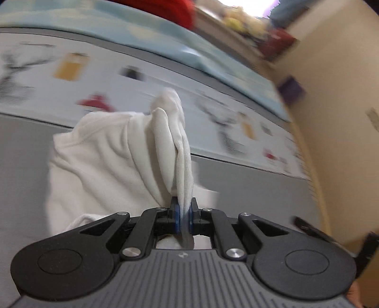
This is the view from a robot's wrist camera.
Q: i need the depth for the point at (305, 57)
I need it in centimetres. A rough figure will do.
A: 119 cm
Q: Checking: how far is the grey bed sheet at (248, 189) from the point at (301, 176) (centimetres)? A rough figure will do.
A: 53 cm
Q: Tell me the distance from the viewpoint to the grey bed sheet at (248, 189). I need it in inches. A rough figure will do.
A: 19 in
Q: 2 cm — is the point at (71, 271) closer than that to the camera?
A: no
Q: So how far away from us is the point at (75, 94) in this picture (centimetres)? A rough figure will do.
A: 31 cm
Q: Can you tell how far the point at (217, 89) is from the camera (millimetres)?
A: 663 mm
